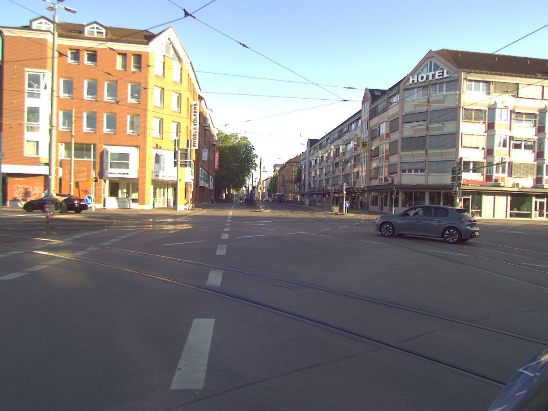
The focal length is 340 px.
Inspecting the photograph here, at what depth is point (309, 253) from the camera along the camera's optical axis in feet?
29.7

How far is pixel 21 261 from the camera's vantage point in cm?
673

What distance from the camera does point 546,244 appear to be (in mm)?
13587

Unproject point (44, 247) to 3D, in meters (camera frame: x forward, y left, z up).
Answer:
(8.45, 5.89, -1.05)

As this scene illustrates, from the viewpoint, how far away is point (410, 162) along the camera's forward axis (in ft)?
143

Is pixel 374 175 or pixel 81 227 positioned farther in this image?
pixel 374 175

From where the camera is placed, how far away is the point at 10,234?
35.8ft

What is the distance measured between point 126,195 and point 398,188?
36056mm

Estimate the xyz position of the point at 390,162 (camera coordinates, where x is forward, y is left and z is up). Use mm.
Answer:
(47711, -16070, 5729)

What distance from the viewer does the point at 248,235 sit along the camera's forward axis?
40.1 feet

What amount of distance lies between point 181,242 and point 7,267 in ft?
15.3

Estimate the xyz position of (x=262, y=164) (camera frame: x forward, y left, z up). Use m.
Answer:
(44.20, 1.51, 5.09)

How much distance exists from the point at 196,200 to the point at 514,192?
4566 centimetres

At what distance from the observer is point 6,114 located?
3204 centimetres

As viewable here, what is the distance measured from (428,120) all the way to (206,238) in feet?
129

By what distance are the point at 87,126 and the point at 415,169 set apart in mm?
41051

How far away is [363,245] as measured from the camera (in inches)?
437

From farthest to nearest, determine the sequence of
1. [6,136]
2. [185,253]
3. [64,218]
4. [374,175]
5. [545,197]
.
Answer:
[374,175], [545,197], [6,136], [64,218], [185,253]

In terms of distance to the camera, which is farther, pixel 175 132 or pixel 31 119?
pixel 175 132

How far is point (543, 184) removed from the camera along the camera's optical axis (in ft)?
139

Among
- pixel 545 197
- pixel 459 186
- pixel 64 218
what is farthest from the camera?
pixel 545 197

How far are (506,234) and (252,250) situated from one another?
564 inches

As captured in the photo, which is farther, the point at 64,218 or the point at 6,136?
the point at 6,136
